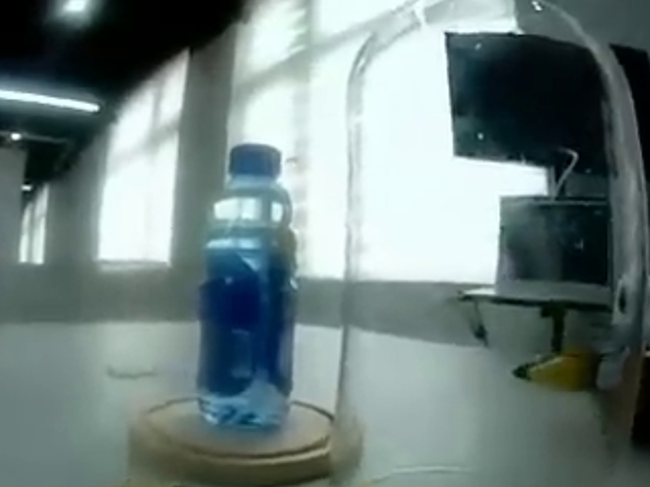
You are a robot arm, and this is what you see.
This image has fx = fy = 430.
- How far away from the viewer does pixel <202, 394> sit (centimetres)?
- Approximately 30.1 centimetres.
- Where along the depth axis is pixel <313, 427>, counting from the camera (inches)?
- Depth: 12.2 inches.
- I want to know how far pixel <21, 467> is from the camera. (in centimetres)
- Looks like 21.2 centimetres.
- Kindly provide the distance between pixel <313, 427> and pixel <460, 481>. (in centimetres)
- I'd say 12.1 centimetres.
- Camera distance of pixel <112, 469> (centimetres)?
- Its depth is about 24.1 centimetres.
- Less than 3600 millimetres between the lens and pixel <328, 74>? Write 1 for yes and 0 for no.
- 1
